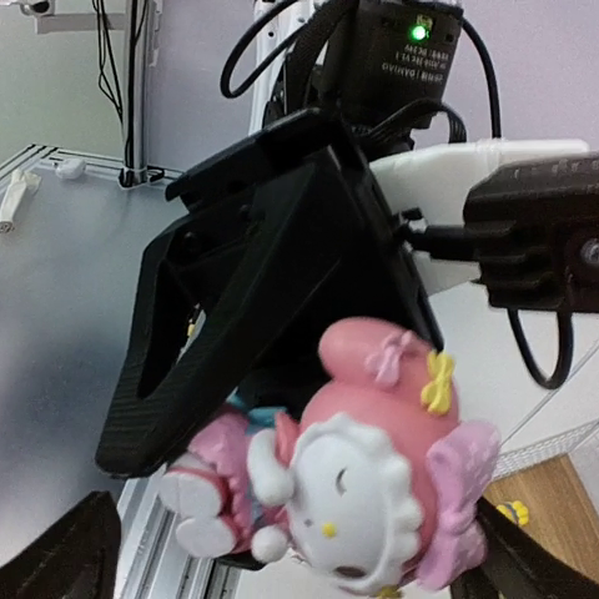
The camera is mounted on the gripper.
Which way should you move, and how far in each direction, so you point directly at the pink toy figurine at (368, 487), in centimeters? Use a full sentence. The horizontal and vertical correction to target the pink toy figurine is 1.4cm to the right and 3.5cm up.
